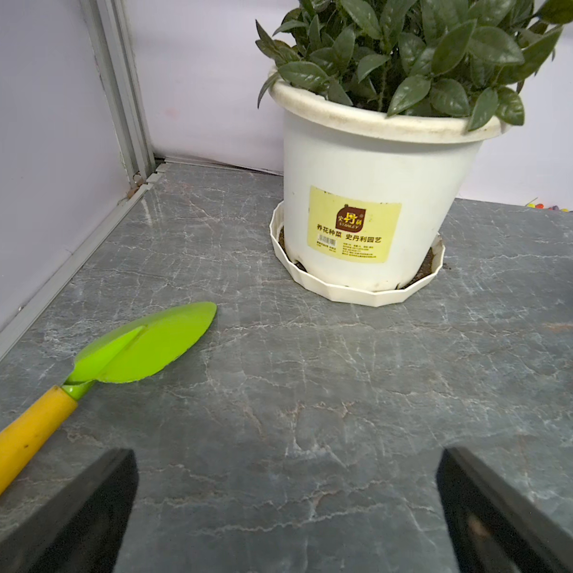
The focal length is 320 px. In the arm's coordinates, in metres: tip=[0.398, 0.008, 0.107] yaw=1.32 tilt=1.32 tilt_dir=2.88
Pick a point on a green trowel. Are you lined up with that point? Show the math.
Green trowel: pixel (143, 347)
Where the gripper would land if lowered vertically: (270, 548)
Gap right in the image ≈ -0.086 m
Gap up in the image ≈ 0.094 m
Image right, in the arm's axes = (cos(yaw), sin(yaw)) = (cos(1.32), sin(1.32)) = (0.248, 0.969)
Image up, in the arm's axes = (-sin(yaw), cos(yaw)) = (-0.969, 0.248)
Move = gap right × image right + gap up × image up = -0.086 × (0.248, 0.969) + 0.094 × (-0.969, 0.248) = (-0.112, -0.060) m
Target = tip + move = (0.398, 0.008) + (-0.112, -0.060) = (0.286, -0.052) m
Length of the move = √((-0.112)² + (-0.060)²) = 0.127 m
Lined up (within 0.02 m)? 0.127 ≥ 0.02, so no
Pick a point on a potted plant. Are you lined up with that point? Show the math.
Potted plant: pixel (363, 197)
Where the gripper would land if lowered vertically: (270, 548)
Gap right in the image ≈ 0.055 m
Gap up in the image ≈ 0.153 m
Image right, in the arm's axes = (cos(yaw), sin(yaw)) = (cos(1.32), sin(1.32)) = (0.248, 0.969)
Image up, in the arm's axes = (-sin(yaw), cos(yaw)) = (-0.969, 0.248)
Move = gap right × image right + gap up × image up = 0.055 × (0.248, 0.969) + 0.153 × (-0.969, 0.248) = (-0.135, 0.091) m
Target = tip + move = (0.398, 0.008) + (-0.135, 0.091) = (0.263, 0.099) m
Length of the move = √((-0.135)² + 0.091²) = 0.163 m
Lined up (within 0.02 m)? 0.163 ≥ 0.02, so no
